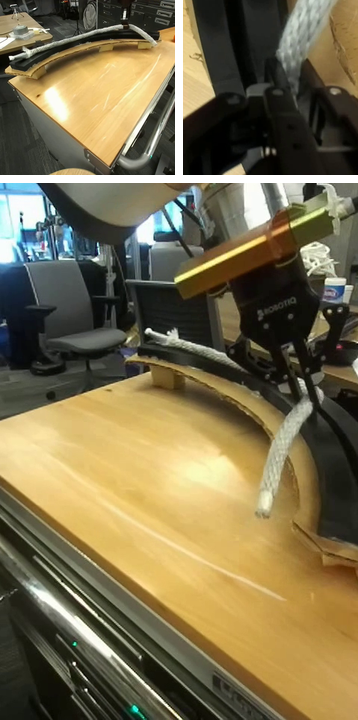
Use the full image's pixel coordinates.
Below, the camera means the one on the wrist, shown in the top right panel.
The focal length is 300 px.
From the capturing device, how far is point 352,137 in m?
0.098

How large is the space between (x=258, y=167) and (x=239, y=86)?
0.128m

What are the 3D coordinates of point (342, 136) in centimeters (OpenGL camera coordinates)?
(2.4, -1.6, -10.4)

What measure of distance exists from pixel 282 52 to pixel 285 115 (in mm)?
61

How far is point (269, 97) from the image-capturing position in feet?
0.409

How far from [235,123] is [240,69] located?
0.099m

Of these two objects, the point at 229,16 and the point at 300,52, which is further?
the point at 229,16

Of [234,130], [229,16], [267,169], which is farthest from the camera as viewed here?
[229,16]

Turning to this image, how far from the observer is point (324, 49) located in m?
0.208

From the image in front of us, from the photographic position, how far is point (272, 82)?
0.474ft

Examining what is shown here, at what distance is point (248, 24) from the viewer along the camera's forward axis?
19.5 centimetres

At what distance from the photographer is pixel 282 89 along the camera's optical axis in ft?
0.434

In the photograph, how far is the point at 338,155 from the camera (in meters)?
0.097

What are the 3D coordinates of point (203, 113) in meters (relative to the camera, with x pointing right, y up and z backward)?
(-0.025, -0.010, -0.110)

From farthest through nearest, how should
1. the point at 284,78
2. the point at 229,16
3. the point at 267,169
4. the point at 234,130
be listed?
the point at 229,16 > the point at 284,78 > the point at 234,130 > the point at 267,169

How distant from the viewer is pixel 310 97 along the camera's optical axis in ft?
0.459

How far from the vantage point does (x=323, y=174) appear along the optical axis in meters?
0.078

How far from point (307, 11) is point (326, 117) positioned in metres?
0.056

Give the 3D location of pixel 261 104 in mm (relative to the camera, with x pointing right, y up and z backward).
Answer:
(-4, -7, -129)

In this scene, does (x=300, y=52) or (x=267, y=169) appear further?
(x=300, y=52)

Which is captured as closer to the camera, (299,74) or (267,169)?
(267,169)
